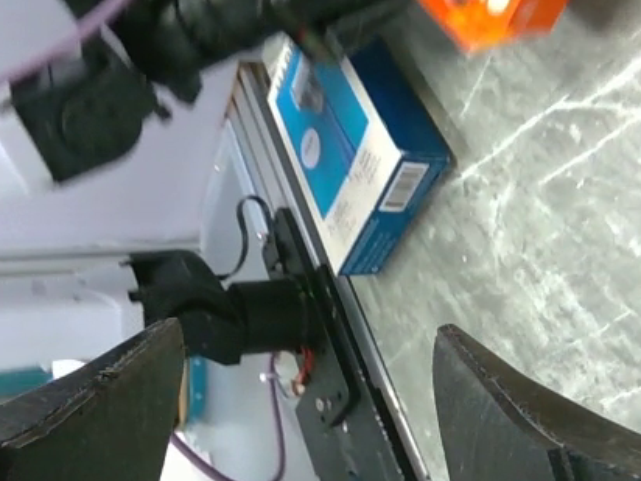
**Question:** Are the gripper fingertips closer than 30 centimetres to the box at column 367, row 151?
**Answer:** yes

